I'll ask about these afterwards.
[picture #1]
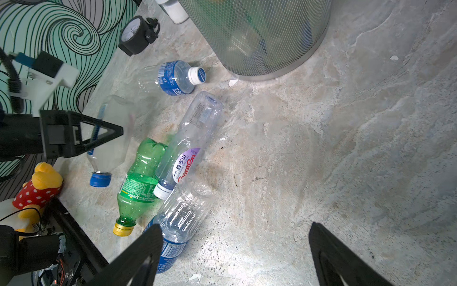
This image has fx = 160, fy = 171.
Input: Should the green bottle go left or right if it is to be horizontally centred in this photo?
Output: right
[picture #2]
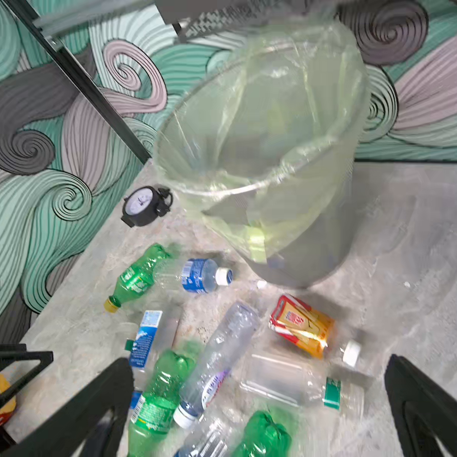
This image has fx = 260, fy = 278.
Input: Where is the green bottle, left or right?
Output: left
